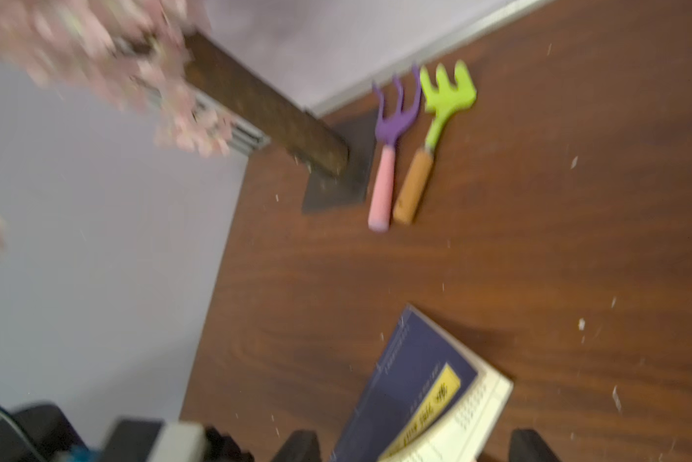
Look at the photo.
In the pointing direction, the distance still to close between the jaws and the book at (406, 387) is 6.9 in.
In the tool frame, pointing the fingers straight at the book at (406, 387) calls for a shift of 0.4 in right and 6.8 in down.
